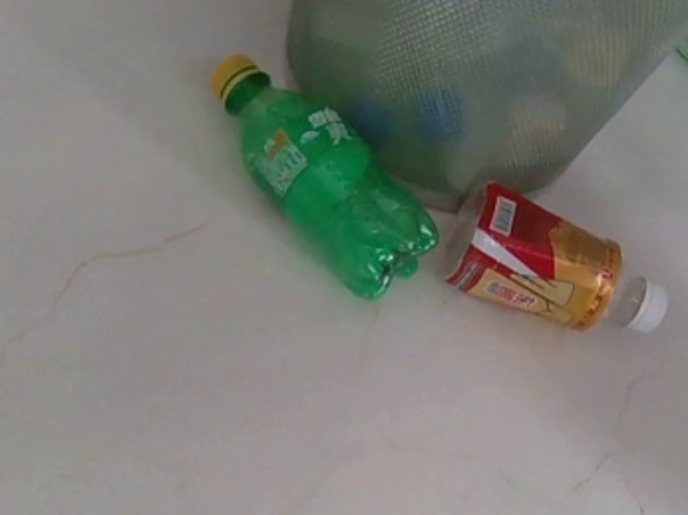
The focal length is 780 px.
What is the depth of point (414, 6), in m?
0.370
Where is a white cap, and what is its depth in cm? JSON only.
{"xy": [653, 311], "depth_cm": 46.5}
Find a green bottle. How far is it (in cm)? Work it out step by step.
Location: (368, 227)
Edge pixels: (218, 66), (410, 274)
Apparent size = sqrt((410 - 218)**2 + (274 - 66)**2) = 283 px
Actual size ~ 16.4 cm
Distance = focal length * actual size / apparent size = 780 * 16.4 / 283 = 45.2 cm
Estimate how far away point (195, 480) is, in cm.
37.1
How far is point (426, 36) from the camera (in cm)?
38.0
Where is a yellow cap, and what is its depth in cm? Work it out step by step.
Location: (231, 68)
Edge pixels: (212, 89), (250, 60)
Apparent size = sqrt((250 - 212)**2 + (89 - 60)**2) = 48 px
Actual size ~ 2.8 cm
Distance = focal length * actual size / apparent size = 780 * 2.8 / 48 = 45.5 cm
